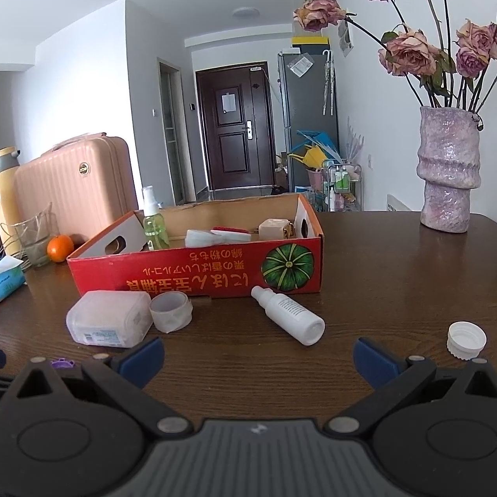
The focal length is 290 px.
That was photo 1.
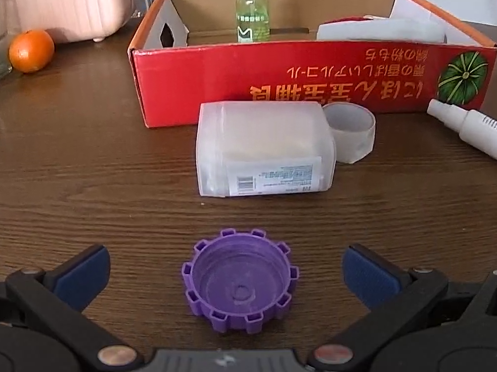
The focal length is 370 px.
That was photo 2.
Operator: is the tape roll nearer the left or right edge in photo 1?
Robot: left
